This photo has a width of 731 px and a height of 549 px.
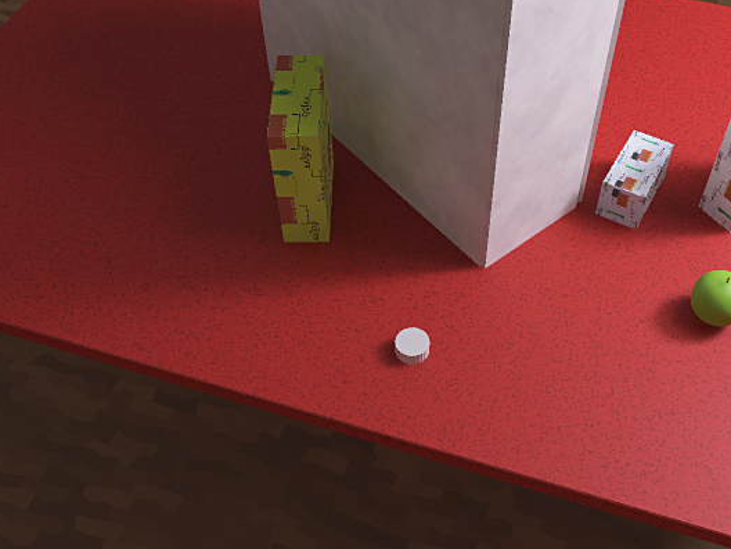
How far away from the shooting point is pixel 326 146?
4.121 ft

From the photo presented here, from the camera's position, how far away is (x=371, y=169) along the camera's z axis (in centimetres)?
138.4

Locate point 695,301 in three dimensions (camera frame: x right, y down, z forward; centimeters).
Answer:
(43.0, 3.5, 115.8)

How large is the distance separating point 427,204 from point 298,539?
34.00 inches

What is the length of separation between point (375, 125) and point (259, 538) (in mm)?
950

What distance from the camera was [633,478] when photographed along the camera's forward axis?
3.452 ft

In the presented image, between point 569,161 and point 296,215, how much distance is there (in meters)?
0.381

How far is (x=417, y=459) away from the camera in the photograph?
193.6 cm

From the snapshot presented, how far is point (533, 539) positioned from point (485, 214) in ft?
2.968

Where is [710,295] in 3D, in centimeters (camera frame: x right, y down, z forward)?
(44.3, 2.8, 113.9)

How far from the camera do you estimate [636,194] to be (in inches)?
48.92

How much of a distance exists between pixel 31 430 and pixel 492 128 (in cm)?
139.5

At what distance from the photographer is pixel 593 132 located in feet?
3.988

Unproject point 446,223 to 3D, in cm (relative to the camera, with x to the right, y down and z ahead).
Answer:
(11.5, -7.1, 127.5)

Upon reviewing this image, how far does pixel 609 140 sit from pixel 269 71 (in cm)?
57.8

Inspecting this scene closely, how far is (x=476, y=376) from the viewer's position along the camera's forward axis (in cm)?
114.8

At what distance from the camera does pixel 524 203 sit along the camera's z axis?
120.9 centimetres

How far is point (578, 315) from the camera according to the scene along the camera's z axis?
120.1 cm
